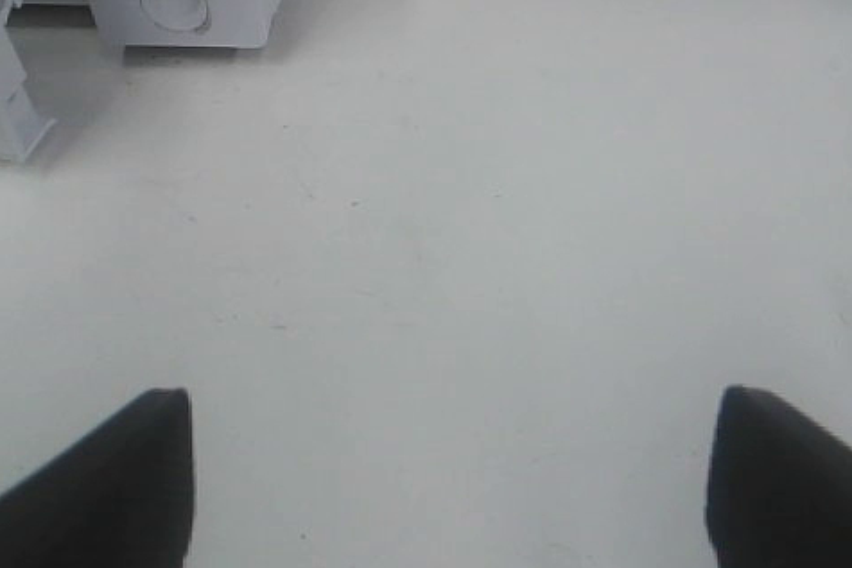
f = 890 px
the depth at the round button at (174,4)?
The camera is 48.6 cm from the round button at (174,4).
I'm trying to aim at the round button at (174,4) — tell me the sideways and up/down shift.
Needs 14.3 cm left and 0.7 cm up to point at the round button at (174,4).
